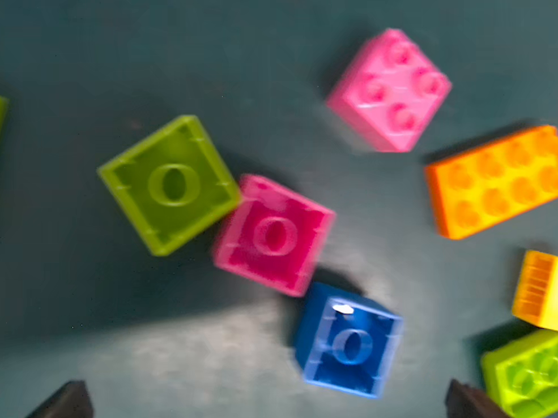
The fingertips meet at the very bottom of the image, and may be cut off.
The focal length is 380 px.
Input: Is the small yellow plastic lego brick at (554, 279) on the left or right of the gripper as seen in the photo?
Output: right
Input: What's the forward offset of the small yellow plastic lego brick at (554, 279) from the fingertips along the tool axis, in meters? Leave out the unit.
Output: 0.075
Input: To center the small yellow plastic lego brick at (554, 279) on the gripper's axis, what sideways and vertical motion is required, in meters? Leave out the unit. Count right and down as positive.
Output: (0.129, 0.023)
